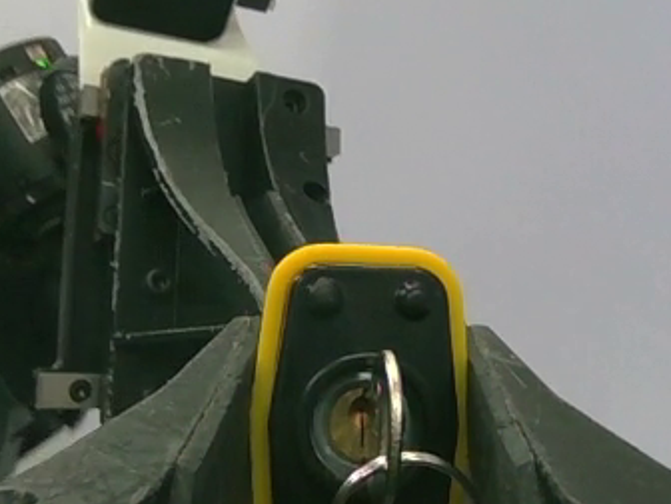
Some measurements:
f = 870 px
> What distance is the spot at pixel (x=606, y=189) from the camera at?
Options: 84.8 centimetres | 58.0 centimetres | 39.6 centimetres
84.8 centimetres
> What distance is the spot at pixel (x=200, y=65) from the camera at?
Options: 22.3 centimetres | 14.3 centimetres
22.3 centimetres
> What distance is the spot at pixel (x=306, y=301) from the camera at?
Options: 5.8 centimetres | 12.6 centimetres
12.6 centimetres
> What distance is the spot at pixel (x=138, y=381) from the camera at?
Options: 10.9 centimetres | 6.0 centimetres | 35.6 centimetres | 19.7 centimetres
19.7 centimetres
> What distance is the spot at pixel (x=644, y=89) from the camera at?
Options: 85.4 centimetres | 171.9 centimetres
85.4 centimetres
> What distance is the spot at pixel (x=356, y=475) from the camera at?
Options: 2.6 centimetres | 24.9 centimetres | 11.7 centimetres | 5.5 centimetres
11.7 centimetres
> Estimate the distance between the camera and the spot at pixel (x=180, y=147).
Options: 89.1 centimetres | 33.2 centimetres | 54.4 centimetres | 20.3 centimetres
20.3 centimetres
